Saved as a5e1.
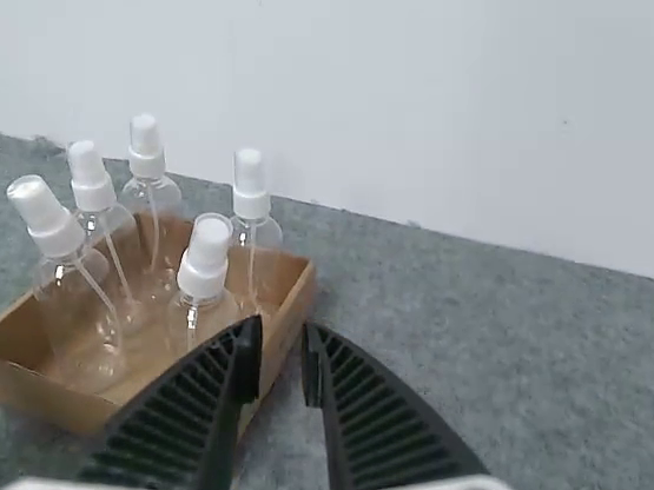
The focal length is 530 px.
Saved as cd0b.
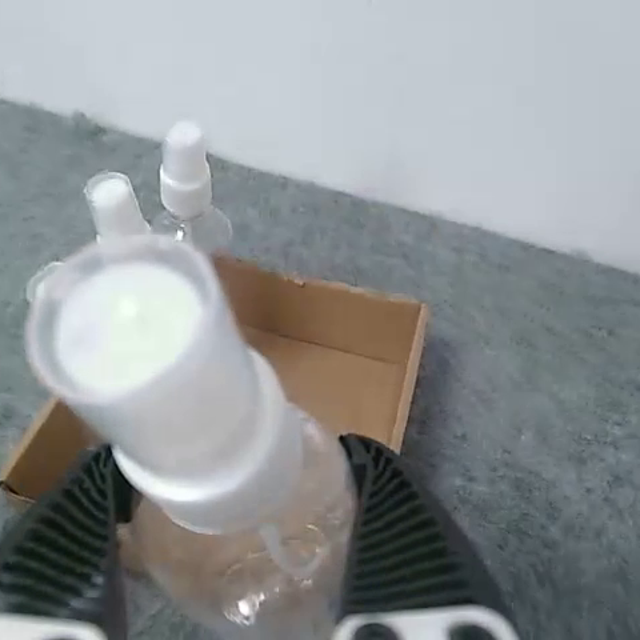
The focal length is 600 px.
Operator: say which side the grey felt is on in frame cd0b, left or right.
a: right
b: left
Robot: a
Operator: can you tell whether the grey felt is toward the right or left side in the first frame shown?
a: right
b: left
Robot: a
